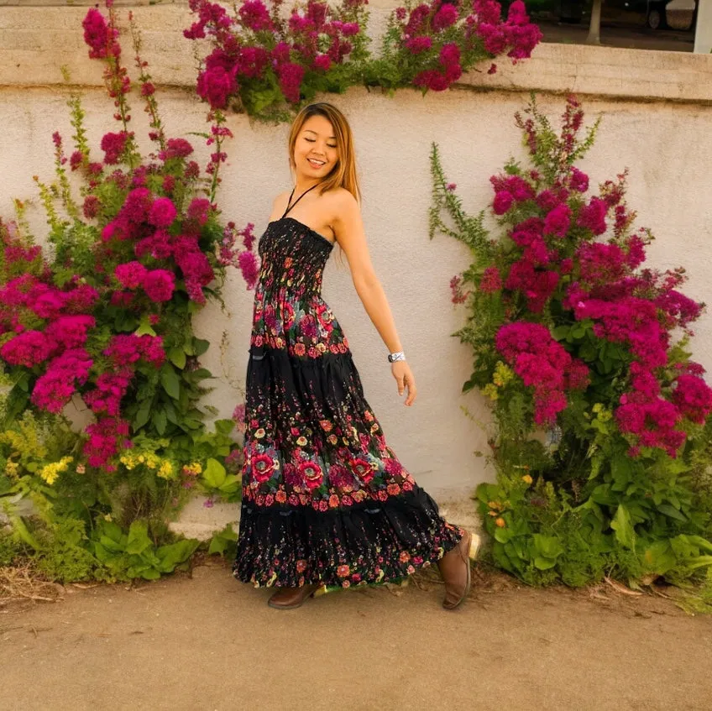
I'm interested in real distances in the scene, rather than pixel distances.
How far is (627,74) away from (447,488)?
218 cm

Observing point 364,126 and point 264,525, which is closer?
point 264,525

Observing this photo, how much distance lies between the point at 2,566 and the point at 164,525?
0.74 meters

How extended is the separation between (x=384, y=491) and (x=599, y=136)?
6.66ft

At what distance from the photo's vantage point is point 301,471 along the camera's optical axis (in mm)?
3057

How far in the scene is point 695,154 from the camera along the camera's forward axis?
3799mm

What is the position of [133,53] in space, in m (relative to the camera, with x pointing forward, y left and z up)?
(3.64, 1.03, 1.40)

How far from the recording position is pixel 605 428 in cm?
343

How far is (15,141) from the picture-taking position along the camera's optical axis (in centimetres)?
367

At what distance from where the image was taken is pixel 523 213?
3.64 metres

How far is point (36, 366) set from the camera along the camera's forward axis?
3.34m

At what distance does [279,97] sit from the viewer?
359 centimetres

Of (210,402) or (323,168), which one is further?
(210,402)

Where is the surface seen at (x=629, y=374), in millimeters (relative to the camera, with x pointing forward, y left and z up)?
(3387, -1182, -83)

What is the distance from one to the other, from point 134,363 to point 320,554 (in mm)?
1141

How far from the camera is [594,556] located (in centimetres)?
347

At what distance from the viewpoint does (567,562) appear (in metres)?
3.48

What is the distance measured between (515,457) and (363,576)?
103cm

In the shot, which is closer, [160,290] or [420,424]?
[160,290]

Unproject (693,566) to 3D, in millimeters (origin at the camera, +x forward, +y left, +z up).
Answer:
(3467, -1492, -933)

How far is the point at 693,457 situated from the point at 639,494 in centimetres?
33
